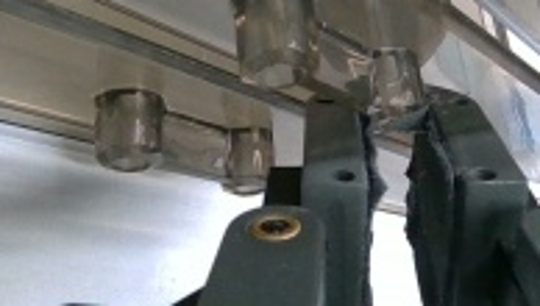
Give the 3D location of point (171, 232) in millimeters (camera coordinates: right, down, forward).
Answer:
(-19, 15, 121)

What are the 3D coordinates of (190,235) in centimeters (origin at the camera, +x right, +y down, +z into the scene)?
(-1.5, 1.6, 12.4)

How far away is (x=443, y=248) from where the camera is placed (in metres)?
0.08

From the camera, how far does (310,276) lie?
0.206 ft

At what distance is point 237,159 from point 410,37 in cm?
3.6

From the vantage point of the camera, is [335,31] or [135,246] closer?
[335,31]

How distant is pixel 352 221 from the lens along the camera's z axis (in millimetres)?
76

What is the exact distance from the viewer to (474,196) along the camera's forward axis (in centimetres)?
7.4

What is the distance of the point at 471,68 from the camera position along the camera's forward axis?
0.294 feet

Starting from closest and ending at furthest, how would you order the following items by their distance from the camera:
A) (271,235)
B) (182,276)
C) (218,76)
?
1. (271,235)
2. (218,76)
3. (182,276)

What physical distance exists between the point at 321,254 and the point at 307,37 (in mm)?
25

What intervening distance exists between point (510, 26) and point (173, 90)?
0.168 ft

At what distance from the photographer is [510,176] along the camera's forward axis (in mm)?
74

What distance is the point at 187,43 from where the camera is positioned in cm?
8.5

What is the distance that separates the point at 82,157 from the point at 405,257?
0.10 m

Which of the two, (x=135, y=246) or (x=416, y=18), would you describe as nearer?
(x=416, y=18)

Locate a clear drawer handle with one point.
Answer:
(388, 76)

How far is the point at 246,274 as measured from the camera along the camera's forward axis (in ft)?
0.21
